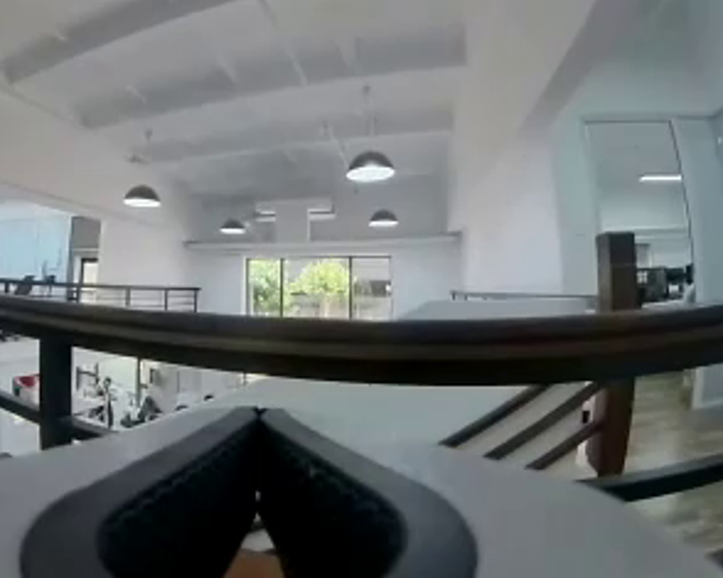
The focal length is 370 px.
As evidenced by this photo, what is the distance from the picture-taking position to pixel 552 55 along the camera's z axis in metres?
1.84

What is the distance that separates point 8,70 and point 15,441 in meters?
5.22

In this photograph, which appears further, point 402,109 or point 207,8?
point 402,109

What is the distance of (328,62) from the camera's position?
155.32 inches

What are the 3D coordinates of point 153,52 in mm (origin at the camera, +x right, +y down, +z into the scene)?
(-2300, -2723, 3275)

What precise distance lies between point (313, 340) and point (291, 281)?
5893 millimetres

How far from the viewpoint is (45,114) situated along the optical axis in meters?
3.59

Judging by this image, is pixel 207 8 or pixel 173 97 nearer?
pixel 207 8

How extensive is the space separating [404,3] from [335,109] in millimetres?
1945

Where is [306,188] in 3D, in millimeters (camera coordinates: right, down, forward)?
(-901, -1699, 6089)

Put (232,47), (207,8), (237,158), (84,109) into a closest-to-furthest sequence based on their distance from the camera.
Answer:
1. (207,8)
2. (232,47)
3. (84,109)
4. (237,158)

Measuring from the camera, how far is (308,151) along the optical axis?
5790 millimetres

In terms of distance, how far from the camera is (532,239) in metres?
3.53

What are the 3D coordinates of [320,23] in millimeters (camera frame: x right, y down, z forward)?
(-298, -2752, 3285)

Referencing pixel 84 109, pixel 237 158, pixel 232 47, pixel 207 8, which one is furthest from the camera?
pixel 237 158

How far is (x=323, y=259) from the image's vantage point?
623.6 centimetres

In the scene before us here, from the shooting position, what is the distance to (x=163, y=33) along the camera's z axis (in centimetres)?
297.8

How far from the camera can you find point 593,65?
1763mm

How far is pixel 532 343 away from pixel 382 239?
5.72 metres

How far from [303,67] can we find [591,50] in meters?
3.29

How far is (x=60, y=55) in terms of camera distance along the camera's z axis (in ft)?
9.02

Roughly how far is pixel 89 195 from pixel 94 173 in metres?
0.37

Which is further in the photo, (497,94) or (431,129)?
(431,129)
